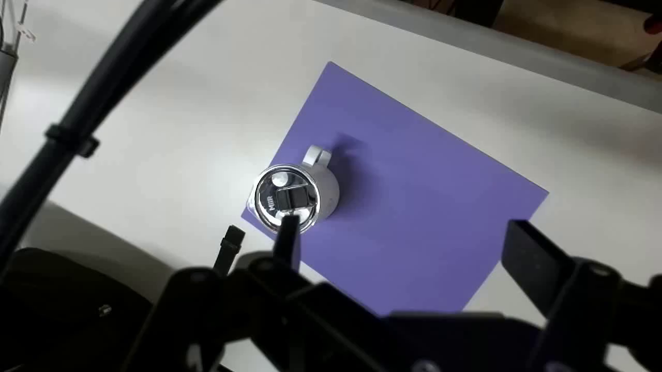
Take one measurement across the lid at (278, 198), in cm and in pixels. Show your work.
Real size ≈ 7.8 cm
Opposite edges: (252, 198), (317, 198)
Apparent size = 317 - 252 = 65 px
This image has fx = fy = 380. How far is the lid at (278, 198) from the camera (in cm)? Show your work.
Depth = focal length × real size / apparent size = 380 × 7.8 / 65 = 45.6 cm
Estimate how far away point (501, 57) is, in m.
0.46
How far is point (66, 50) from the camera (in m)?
0.62
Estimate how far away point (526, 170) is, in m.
0.47
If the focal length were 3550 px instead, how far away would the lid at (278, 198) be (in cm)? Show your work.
Depth = focal length × real size / apparent size = 3550 × 7.8 / 65 = 426.0 cm
